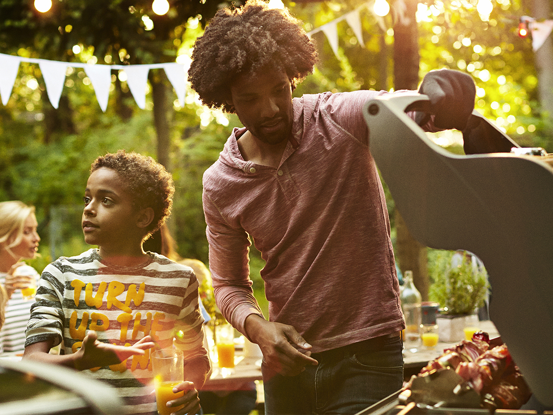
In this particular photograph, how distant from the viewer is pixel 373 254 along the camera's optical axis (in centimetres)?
170

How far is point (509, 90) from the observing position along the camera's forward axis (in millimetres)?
12401

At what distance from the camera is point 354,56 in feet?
39.1

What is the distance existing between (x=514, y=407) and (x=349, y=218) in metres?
0.66

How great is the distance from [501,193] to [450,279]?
2.44 meters

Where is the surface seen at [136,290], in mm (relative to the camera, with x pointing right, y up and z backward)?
(-447, -264, -1925)

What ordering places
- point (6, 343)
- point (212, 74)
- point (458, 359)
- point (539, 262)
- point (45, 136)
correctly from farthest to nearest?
1. point (45, 136)
2. point (6, 343)
3. point (212, 74)
4. point (458, 359)
5. point (539, 262)

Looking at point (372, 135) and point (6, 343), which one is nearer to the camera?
point (372, 135)

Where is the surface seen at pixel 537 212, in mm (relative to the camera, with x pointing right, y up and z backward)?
(413, -7, -976)

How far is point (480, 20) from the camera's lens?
17.3 feet

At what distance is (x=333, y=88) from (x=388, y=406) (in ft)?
21.1

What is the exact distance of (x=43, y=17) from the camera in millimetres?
5870

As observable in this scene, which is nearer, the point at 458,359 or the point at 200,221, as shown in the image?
the point at 458,359

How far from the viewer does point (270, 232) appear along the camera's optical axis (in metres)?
1.74

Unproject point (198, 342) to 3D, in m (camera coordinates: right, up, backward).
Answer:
(-0.25, -0.44, -1.97)

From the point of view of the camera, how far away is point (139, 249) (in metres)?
2.03

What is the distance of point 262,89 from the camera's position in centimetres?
161

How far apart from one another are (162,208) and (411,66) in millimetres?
2939

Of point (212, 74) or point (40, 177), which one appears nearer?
point (212, 74)

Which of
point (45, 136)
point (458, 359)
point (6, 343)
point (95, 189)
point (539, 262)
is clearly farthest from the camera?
point (45, 136)

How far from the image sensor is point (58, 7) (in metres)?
5.93

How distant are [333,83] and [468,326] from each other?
495 cm

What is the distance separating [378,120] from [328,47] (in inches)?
386
